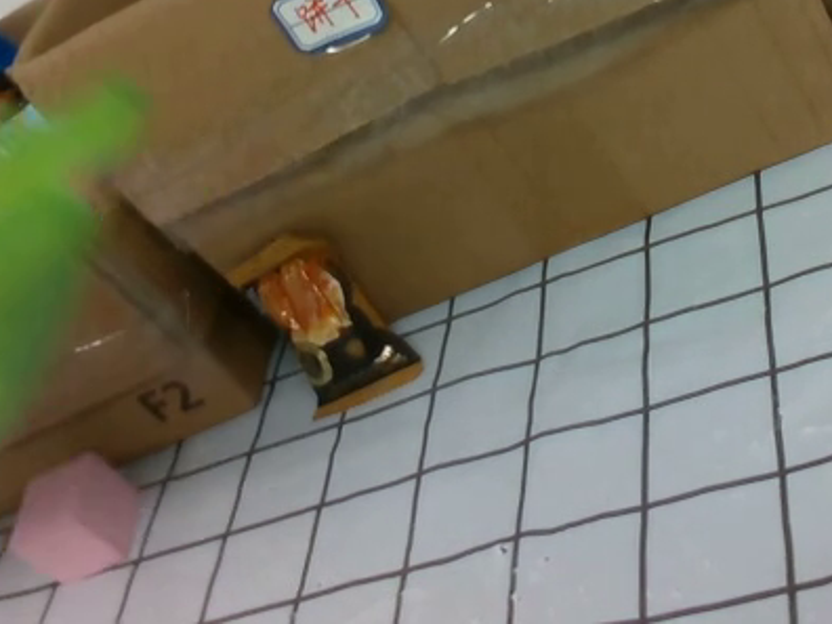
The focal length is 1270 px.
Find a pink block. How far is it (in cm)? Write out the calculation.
Location: (74, 528)
Edges: (59, 581), (97, 456)
Apparent span = √((97 - 59)² + (581 - 456)²) = 131 px
True span ≈ 5.4 cm
Distance from the camera = focal length × true span / apparent span = 1270 × 5.4 / 131 = 52.4 cm
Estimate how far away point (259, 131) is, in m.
0.480
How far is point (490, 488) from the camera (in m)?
0.463
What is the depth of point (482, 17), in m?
0.442
